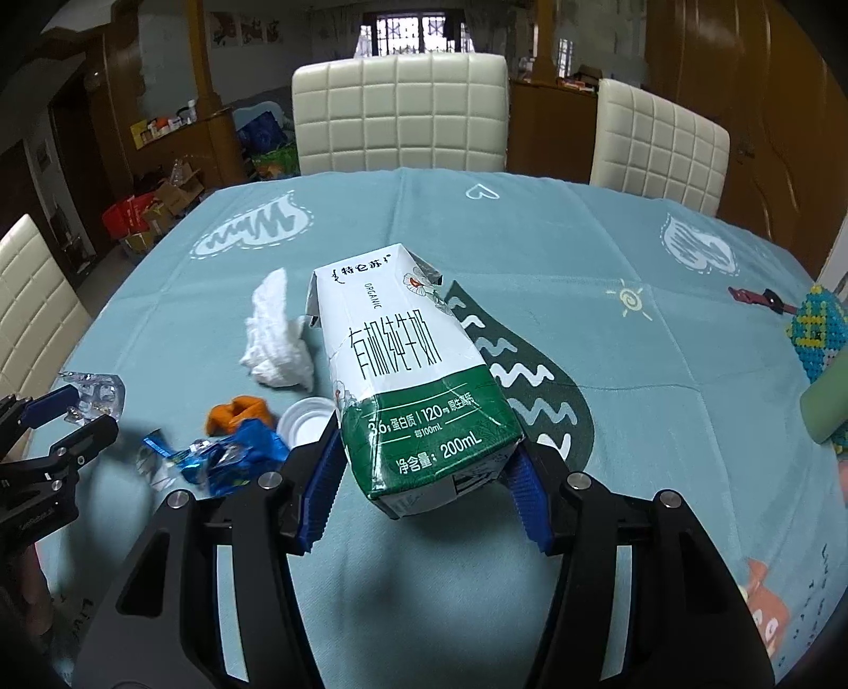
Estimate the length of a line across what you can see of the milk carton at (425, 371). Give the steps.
Actual size ≈ 4.7 cm
Opposite edges: (335, 401), (480, 354)
Size in pixels = √((480 - 335)² + (401 - 354)²) = 152 px
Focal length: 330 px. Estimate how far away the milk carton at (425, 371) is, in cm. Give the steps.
Depth = focal length × actual size / size in pixels = 330 × 4.7 / 152 = 10.2 cm
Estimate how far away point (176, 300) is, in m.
0.266
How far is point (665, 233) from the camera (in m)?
0.342
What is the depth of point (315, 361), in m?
0.213
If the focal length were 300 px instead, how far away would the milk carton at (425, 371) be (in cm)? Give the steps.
Depth = focal length × actual size / size in pixels = 300 × 4.7 / 152 = 9.3 cm
